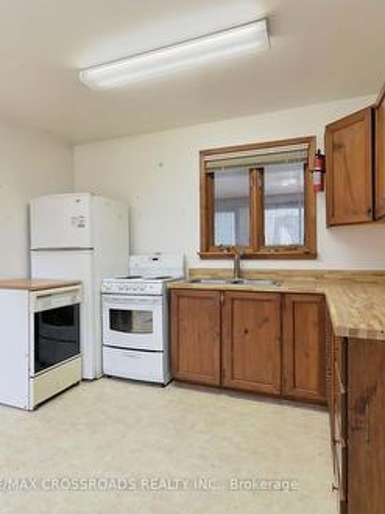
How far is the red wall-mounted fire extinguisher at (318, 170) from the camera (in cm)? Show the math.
Opposite edges: (320, 149), (316, 191)
Physical size: about 36.6 cm
Size in the image = sqrt((320 - 316)^2 + (191 - 149)^2) = 42 px
Focal length: about 370 px
Depth = focal length * physical size / size in the image = 370 * 36.6 / 42 = 322.4 cm
